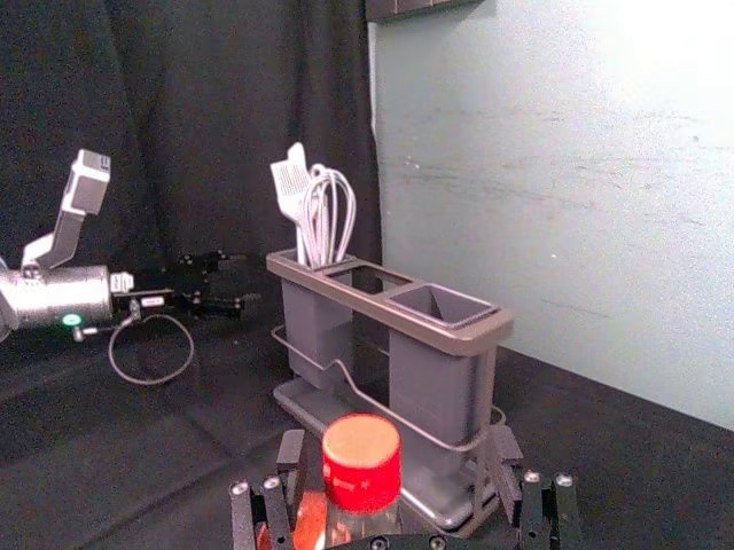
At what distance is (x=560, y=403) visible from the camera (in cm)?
46.5

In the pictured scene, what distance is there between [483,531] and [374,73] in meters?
0.917

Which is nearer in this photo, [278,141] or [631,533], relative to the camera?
[631,533]

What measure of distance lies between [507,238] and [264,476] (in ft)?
2.113

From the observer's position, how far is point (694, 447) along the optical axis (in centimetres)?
39.8

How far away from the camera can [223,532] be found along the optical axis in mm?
336

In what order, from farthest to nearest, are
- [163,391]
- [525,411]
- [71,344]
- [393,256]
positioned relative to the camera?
[393,256], [71,344], [163,391], [525,411]

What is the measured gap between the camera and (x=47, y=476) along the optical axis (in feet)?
1.268

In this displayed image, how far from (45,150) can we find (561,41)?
2.797 ft

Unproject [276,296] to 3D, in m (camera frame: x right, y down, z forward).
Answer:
(-0.147, 0.034, 0.748)

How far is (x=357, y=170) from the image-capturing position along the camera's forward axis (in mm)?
1027

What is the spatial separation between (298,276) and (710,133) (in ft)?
1.969

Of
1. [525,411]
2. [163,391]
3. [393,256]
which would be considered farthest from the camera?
[393,256]

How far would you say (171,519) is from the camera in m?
0.346

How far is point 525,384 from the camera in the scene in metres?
0.500

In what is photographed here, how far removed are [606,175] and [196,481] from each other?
0.705 m

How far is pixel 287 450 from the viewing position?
14.8cm

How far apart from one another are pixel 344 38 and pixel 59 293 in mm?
761

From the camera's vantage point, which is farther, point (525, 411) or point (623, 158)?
point (623, 158)

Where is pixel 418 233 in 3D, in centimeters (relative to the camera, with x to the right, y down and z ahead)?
(11.7, -9.6, 102.0)

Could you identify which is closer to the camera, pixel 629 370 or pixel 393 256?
pixel 629 370

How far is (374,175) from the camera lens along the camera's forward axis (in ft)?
3.400

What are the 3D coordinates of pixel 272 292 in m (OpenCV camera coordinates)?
(-0.159, 0.029, 0.765)
